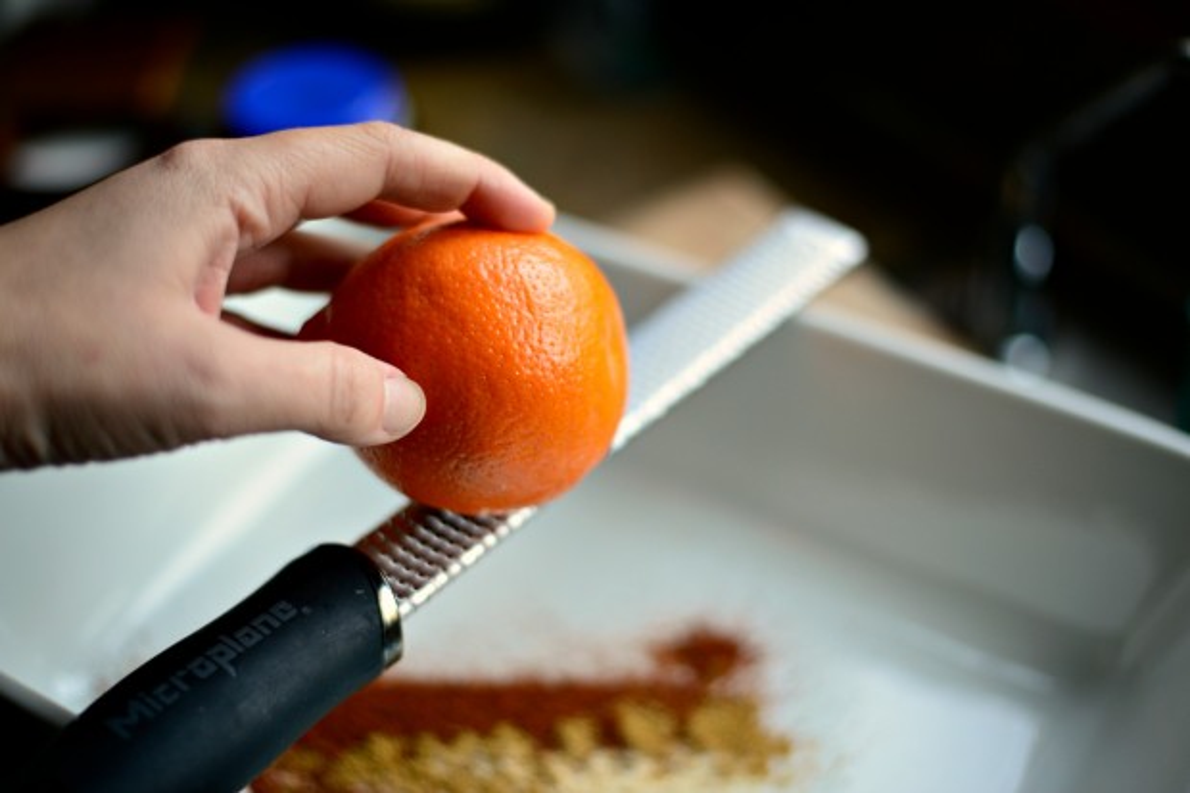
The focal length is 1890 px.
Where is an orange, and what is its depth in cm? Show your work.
Position in the image: (488, 360)
Edge pixels: (400, 233), (576, 482)
Apparent span = sqrt((576 - 400)**2 + (482 - 233)**2) = 305 px
True span ~ 6.9 cm
Depth = focal length * true span / apparent span = 1890 * 6.9 / 305 = 42.8 cm
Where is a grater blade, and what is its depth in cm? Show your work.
Position in the image: (651, 383)
Edge pixels: (386, 582), (839, 225)
Apparent span = sqrt((839 - 386)**2 + (582 - 225)**2) = 577 px
True span ~ 16.1 cm
Depth = focal length * true span / apparent span = 1890 * 16.1 / 577 = 52.7 cm
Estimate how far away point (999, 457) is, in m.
0.529
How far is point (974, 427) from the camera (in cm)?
53.3
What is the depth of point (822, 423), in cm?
55.7
